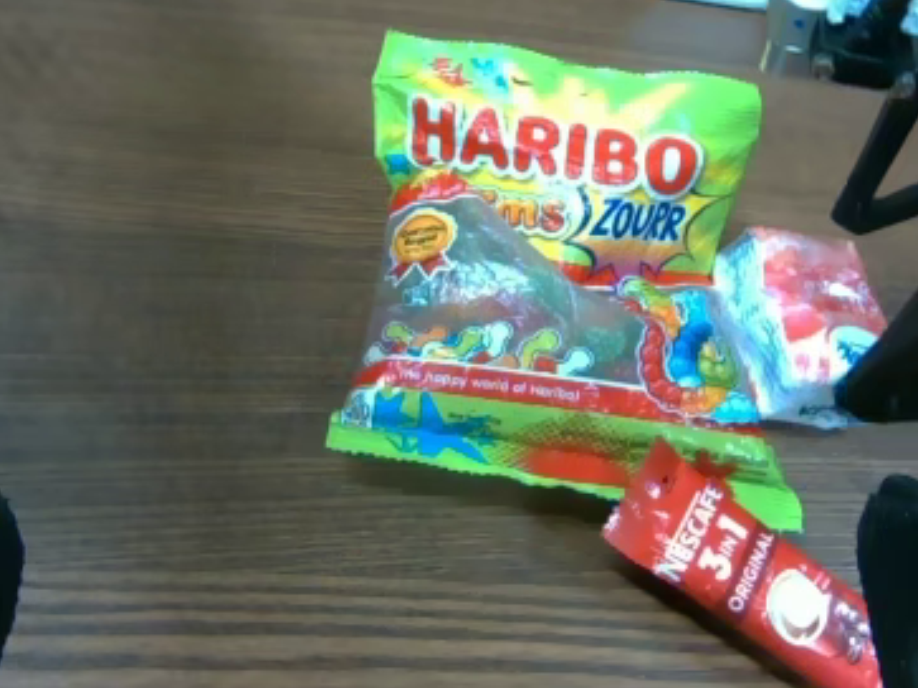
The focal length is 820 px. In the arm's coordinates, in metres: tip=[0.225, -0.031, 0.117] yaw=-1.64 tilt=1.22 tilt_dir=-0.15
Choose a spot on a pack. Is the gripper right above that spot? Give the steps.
Pack: at (802, 317)
Spot straight below the gripper: below the image
Gap right in the image ≈ 0.143 m
Gap up in the image ≈ 0.128 m
Image right, in the arm's axes = (cos(yaw), sin(yaw)) = (cos(-1.64), sin(-1.64)) = (-0.069, -0.998)
Image up, in the arm's axes = (-sin(yaw), cos(yaw)) = (0.998, -0.069)
Move = gap right * image right + gap up * image up = 0.143 * (-0.069, -0.998) + 0.128 * (0.998, -0.069) = (0.118, -0.152) m
Target = tip + move = (0.225, -0.031) + (0.118, -0.152) = (0.343, -0.183) m
Length of the move = sqrt(0.118^2 + (-0.152)^2) = 0.192 m
Lined up (within 0.02 m)? 0.192 >= 0.02, so no
